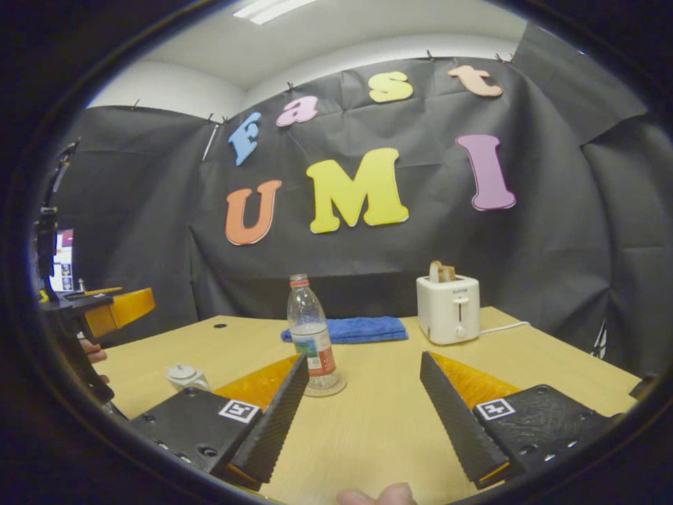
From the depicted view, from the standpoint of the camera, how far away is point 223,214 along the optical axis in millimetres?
988

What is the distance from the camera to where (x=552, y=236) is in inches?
18.84

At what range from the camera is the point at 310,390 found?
1.045 feet

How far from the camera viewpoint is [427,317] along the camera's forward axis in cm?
48.6

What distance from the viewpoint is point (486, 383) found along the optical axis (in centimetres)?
7.7

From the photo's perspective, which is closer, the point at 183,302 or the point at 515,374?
the point at 515,374

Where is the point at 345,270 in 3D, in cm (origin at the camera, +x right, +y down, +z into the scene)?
(2.9, 6.8, 74.9)

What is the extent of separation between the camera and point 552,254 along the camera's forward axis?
0.475 meters

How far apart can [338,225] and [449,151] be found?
51.1 cm

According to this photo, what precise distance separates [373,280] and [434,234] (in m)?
0.262

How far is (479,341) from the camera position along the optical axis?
408 mm

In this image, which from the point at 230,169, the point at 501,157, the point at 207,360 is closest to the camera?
the point at 207,360

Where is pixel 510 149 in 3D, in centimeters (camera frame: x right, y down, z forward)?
(61.9, -44.3, 55.4)

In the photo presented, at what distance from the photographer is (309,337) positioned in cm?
31.9

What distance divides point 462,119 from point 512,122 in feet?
0.738

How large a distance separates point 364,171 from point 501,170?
50.3 centimetres

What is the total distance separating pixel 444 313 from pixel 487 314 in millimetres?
273

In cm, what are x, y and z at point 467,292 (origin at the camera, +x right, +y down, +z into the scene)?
(27.6, 9.5, 41.0)

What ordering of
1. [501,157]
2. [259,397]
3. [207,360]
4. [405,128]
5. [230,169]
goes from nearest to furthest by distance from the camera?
[259,397], [207,360], [501,157], [405,128], [230,169]

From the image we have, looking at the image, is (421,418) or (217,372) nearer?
(421,418)

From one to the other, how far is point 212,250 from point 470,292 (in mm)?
1066

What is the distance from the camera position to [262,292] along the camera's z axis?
0.866m

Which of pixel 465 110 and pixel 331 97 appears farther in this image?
pixel 331 97
